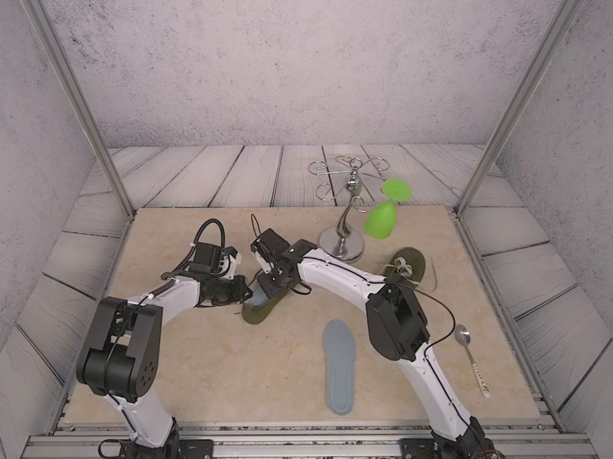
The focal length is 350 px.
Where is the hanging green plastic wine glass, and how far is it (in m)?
(380, 220), 0.966 m
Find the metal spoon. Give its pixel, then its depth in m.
(484, 390), 0.828 m
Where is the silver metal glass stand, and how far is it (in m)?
(347, 177), 0.924 m
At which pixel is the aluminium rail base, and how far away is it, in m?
(283, 452), 0.761 m
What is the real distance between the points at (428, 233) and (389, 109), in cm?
44.0
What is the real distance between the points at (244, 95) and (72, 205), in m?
0.55
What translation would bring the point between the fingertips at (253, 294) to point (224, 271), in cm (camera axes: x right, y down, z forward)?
-6.4, -7.3, -9.6
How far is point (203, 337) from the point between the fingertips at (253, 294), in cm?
17.4
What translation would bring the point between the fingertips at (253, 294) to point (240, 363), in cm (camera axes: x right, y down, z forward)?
-2.9, 16.4, -6.3
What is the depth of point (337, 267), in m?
0.67
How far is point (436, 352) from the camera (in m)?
0.90
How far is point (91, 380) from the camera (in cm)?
48.5
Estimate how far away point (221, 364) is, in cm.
88.6
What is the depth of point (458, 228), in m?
1.21
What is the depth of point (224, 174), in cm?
116.3
